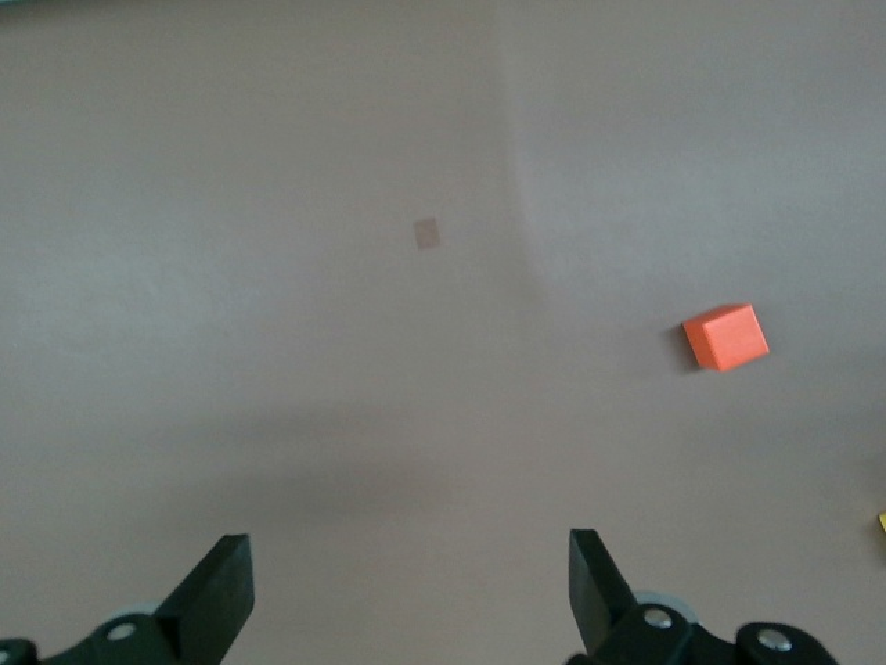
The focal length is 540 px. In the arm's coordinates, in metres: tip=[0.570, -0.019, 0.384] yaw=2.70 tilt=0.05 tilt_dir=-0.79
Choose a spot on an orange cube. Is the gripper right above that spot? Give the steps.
Orange cube: pixel (727, 340)
Spot straight below the gripper: (457, 372)
Error right in the image: about 0.252 m
Error up in the image: about 0.033 m
Image right, in the arm's axes = (cos(yaw), sin(yaw)) = (cos(2.70), sin(2.70)) = (-0.904, 0.427)
Image up, in the arm's axes = (-sin(yaw), cos(yaw)) = (-0.427, -0.904)
Move = error right * image right + error up * image up = 0.252 * (-0.904, 0.427) + 0.033 * (-0.427, -0.904) = (-0.242, 0.078) m
New position = tip + move = (0.570, -0.019) + (-0.242, 0.078) = (0.328, 0.059) m
Length of the move = sqrt((-0.242)^2 + 0.078^2) = 0.254 m
Lined up (within 0.02 m)? 0.254 >= 0.02, so no
